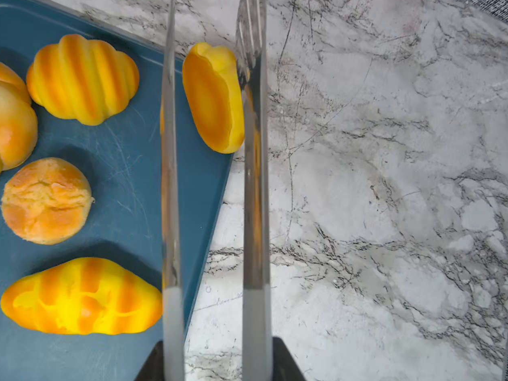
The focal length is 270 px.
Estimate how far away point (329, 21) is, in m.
0.327
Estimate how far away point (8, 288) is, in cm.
21.9
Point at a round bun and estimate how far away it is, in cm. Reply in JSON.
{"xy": [48, 198], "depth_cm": 21.6}
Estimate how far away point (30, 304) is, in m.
0.212
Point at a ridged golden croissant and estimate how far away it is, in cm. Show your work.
Position in the image: (83, 77)
Endpoints: (58, 117), (105, 42)
Size in the image = sqrt((105 - 58)**2 + (117 - 42)**2) = 89 px
Physical size ~ 7.3 cm
Distance from the camera = focal length * physical size / size in the image = 270 * 7.3 / 89 = 22.1 cm
